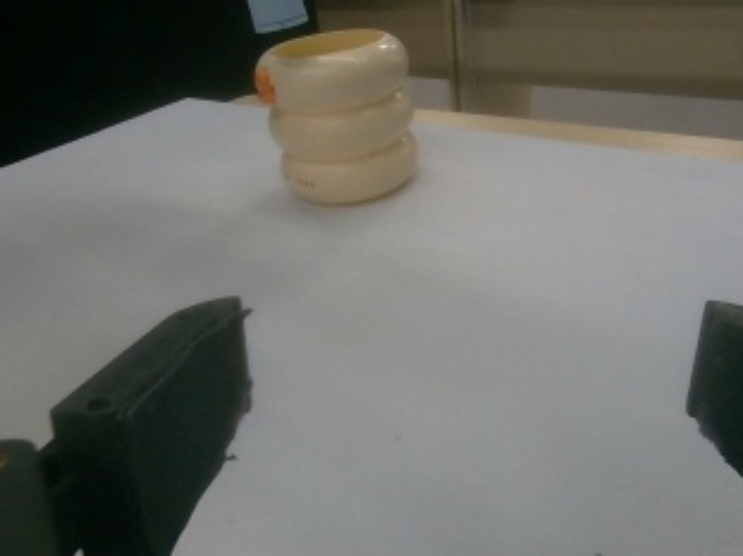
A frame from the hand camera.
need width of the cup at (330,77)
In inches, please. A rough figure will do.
4 in.
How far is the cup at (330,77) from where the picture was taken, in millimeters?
311 mm.
